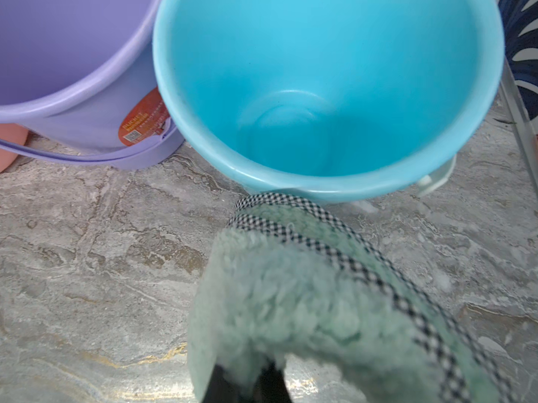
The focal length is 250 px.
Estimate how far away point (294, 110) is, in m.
0.335
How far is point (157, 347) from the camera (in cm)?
28.7
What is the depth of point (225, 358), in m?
0.068
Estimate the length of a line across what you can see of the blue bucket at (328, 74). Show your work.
Physical size ≈ 19.2 cm
Edges: (158, 84), (498, 84)
Size in pixels = 498 - 158 = 340 px
